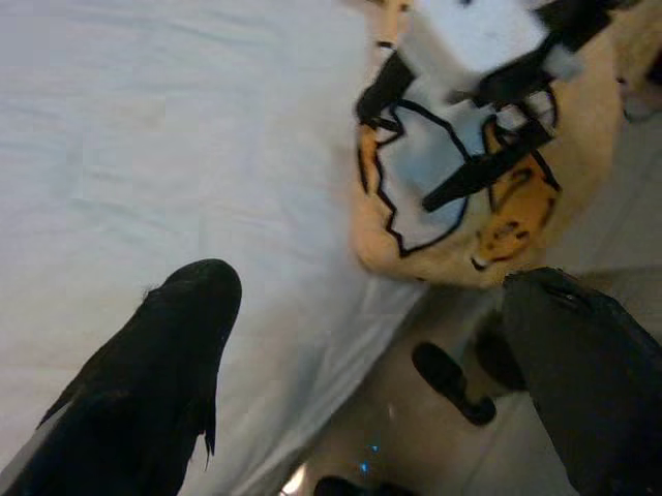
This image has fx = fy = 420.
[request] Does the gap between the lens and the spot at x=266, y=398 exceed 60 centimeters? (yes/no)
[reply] no
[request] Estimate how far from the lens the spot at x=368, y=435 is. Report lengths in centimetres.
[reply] 83.6 centimeters
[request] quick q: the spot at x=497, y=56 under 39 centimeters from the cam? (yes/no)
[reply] yes
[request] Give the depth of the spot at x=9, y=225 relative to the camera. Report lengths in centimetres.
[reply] 27.3 centimeters
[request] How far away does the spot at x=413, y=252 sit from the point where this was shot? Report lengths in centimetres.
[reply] 32.1 centimeters
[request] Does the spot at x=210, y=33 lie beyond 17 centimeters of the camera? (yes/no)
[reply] yes
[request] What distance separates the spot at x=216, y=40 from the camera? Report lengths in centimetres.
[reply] 34.7 centimeters
